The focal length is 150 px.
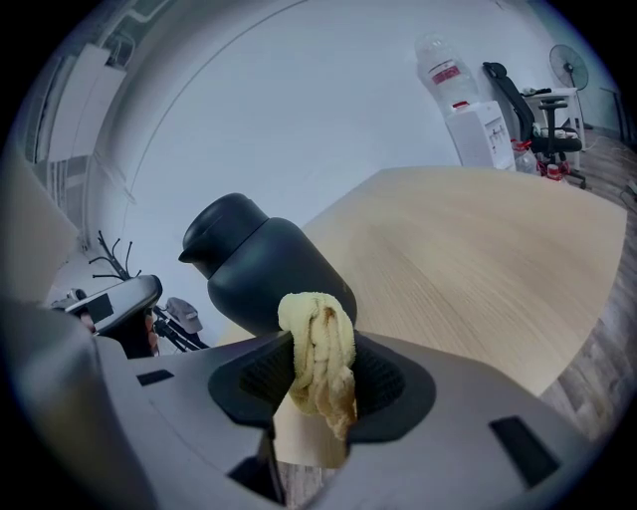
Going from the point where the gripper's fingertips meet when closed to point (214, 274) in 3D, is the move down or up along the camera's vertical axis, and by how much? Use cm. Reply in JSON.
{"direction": "up", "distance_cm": 3.7}

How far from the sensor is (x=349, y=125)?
71.6 centimetres

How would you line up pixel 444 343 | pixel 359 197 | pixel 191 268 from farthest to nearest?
pixel 191 268 > pixel 359 197 > pixel 444 343

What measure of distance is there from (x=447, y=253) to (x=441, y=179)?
0.284 m

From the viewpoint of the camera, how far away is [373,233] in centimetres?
34.2

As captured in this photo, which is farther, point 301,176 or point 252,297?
point 301,176

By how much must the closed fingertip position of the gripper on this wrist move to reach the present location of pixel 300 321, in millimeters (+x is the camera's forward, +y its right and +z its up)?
(-8, -6, 9)

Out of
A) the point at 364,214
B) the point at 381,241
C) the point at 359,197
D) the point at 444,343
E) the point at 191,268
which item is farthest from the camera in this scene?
the point at 191,268

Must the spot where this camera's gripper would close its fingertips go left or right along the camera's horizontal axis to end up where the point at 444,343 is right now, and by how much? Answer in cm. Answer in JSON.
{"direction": "right", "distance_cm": 12.4}

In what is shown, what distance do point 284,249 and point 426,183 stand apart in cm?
44.2

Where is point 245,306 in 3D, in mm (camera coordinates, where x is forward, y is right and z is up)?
(124, -67, -44)

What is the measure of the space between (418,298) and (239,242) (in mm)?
203

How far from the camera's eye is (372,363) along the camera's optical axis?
0.072 meters

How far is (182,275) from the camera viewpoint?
123.7 cm

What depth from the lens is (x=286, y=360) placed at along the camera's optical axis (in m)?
0.088

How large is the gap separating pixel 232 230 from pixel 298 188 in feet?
2.871

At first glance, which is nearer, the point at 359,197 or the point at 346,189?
the point at 359,197

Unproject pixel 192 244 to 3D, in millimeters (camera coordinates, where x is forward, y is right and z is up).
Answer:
(105, -107, 10)

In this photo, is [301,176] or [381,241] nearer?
[381,241]

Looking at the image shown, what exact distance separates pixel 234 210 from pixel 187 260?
0.060 m

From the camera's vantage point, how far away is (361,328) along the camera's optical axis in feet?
0.600

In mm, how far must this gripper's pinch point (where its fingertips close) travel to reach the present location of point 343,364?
35

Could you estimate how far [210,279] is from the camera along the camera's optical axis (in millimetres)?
124

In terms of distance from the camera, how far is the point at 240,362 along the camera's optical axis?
5.7 cm

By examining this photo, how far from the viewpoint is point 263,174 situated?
0.856 meters

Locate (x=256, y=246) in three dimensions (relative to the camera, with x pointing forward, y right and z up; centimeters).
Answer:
(12.5, -5.5, 0.9)

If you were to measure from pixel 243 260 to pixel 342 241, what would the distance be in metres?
0.333
